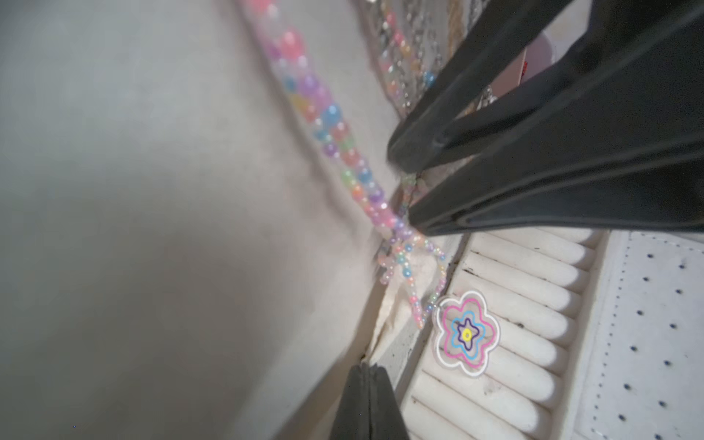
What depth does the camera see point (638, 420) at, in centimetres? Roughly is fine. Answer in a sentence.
Looking through the camera, point (638, 420) is about 15 centimetres away.
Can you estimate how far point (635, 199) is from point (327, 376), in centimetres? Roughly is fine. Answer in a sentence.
A straight line from point (327, 376) to point (635, 199) would be 11 centimetres long.
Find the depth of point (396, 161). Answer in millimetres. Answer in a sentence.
The depth of point (396, 161) is 89 millimetres.
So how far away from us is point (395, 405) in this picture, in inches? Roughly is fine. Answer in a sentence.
Point (395, 405) is at a depth of 3 inches.
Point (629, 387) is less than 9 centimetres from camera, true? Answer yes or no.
no
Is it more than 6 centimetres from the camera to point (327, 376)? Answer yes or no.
yes
